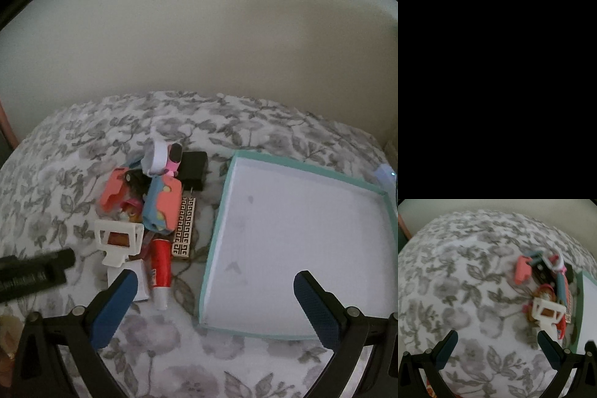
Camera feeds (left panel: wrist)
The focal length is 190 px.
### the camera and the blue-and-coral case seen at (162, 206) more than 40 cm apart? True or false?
false

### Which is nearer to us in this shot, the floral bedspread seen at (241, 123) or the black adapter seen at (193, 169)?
the black adapter

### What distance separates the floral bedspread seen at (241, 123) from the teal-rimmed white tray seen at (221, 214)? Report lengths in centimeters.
~23.9 cm

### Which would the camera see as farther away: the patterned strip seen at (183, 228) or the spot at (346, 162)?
It would be the spot at (346, 162).

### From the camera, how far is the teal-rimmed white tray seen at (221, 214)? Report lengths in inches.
Looks like 8.2 in.

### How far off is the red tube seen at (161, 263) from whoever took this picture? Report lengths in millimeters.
184 mm.

